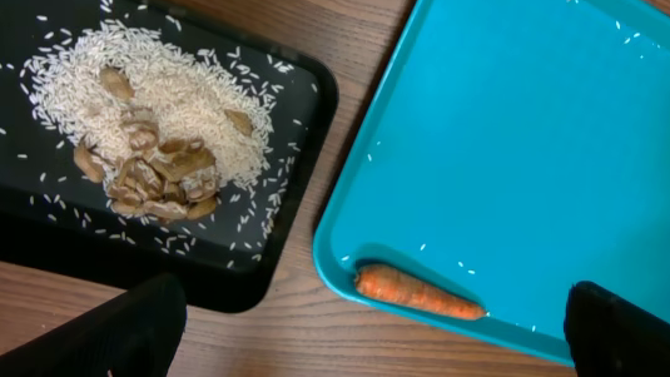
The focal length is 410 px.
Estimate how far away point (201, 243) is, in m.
0.305
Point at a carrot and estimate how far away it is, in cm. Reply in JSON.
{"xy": [385, 284], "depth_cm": 31.6}
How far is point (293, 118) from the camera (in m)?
0.295
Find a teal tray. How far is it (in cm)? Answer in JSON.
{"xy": [560, 163], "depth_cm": 34.1}
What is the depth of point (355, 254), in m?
0.330
